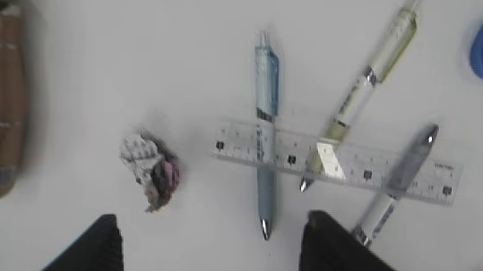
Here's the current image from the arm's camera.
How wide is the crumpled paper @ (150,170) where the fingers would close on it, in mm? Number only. 34
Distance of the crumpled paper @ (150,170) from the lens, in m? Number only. 0.301
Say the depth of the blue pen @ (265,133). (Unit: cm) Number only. 30.2
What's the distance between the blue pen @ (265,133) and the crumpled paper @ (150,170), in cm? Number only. 8.3
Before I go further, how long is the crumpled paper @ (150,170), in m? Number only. 0.053
